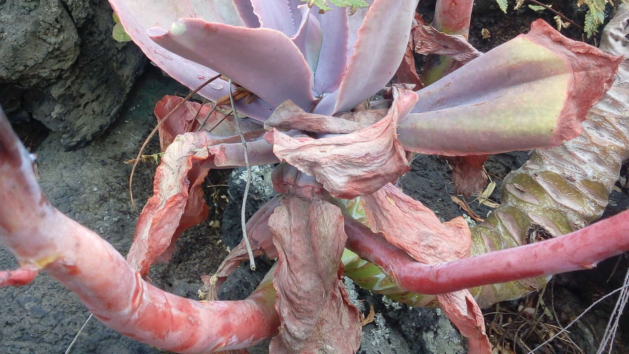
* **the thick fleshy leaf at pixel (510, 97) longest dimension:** 12.0 centimetres.
